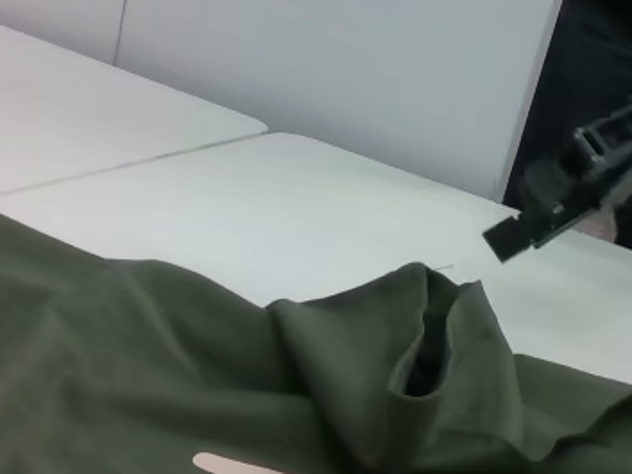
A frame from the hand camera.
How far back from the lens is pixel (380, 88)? approximately 93.7 centimetres
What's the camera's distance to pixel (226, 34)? approximately 98.7 centimetres
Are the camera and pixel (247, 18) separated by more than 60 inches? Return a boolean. false
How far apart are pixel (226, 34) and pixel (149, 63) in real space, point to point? approximately 8.7 centimetres
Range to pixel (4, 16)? approximately 107.8 centimetres
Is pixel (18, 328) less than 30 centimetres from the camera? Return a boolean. false
